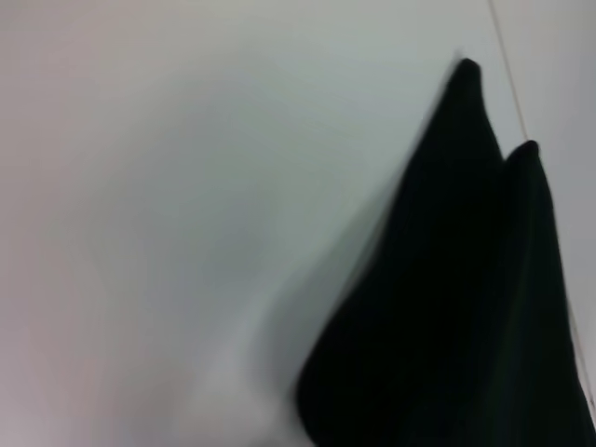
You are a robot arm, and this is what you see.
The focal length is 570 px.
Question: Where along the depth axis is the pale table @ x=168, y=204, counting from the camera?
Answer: Estimated at 14.7 cm.

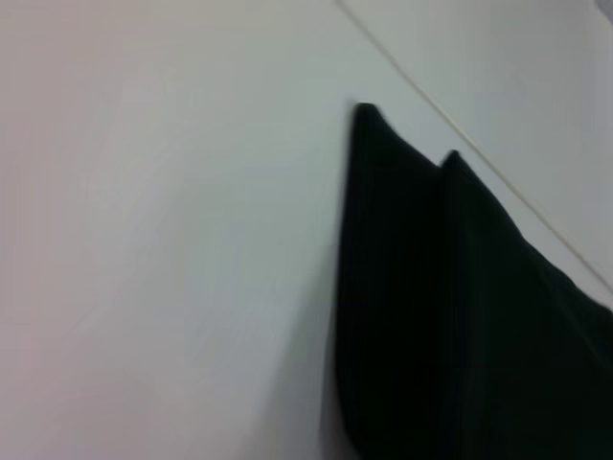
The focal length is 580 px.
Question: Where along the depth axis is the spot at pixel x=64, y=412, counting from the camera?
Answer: Estimated at 14.1 cm.

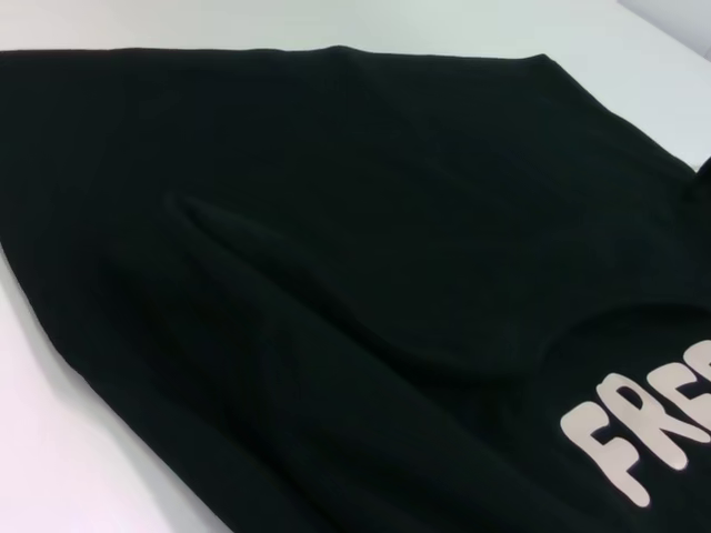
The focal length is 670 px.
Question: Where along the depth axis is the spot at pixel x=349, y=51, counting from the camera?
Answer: Estimated at 51.0 cm.

